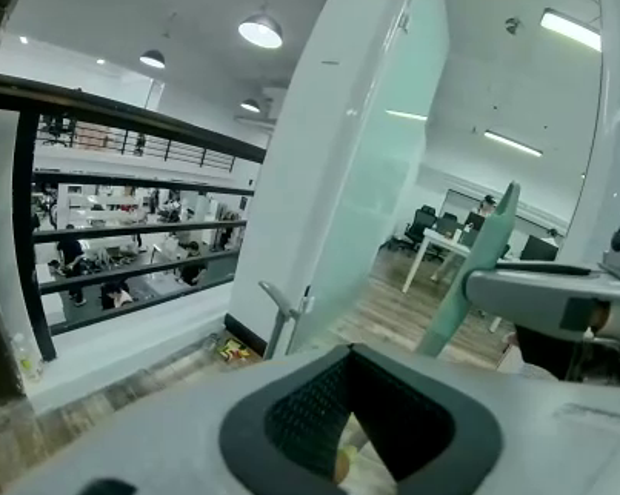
I'd like the distance from the camera to the point at (174, 73).
14.0 feet.
How far is the point at (211, 289) from me, looking through this camera?
4.4 feet.
dist the point at (186, 312) to the point at (482, 79)?
16.0 feet.
Work out whether the point at (482, 79) or the point at (186, 312) is the more distant one.
The point at (482, 79).
Which has the larger depth value, the point at (128, 202) or the point at (530, 180)?
The point at (128, 202).
please estimate depth for the point at (219, 102)
17.2 feet.
How far is the point at (530, 180) away from the point at (211, 289)?
19.8 feet.
